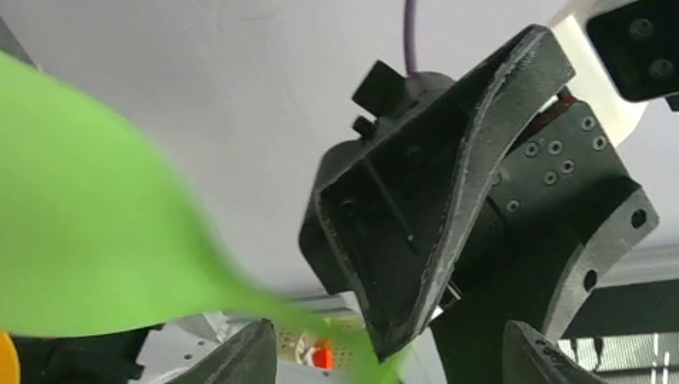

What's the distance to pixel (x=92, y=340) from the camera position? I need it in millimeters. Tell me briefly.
Roughly 503 mm from the viewpoint.
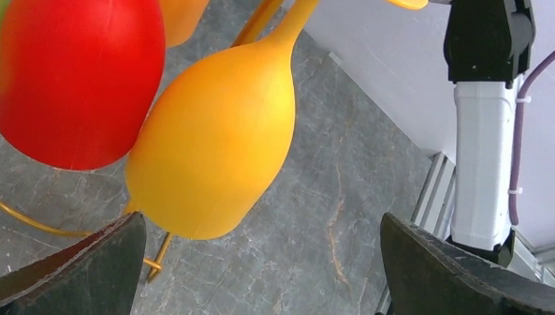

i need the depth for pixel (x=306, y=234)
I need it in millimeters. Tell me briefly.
That's 523 mm.
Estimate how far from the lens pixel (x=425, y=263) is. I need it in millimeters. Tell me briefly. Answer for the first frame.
Close to 183 mm.
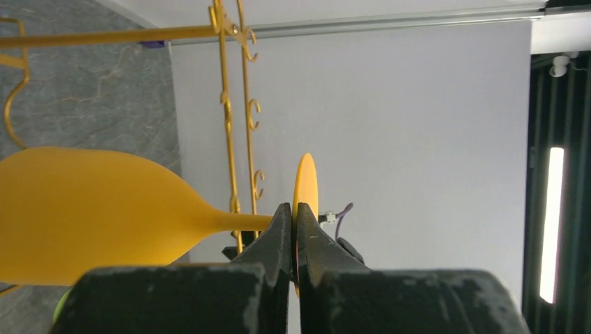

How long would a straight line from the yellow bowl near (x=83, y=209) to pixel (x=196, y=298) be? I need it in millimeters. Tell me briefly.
That's roughly 151 mm.
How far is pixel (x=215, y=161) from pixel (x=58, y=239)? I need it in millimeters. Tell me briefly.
roughly 731 mm
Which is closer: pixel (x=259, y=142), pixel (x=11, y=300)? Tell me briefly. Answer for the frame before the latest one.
Pixel (x=11, y=300) is closest.
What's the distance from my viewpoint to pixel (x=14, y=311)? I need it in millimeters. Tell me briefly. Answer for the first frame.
Looks like 164 mm.
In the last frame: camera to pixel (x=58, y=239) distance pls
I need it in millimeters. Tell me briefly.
I'd estimate 146 mm.
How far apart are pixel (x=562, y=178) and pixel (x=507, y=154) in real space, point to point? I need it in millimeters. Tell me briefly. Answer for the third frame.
Close to 1832 mm.
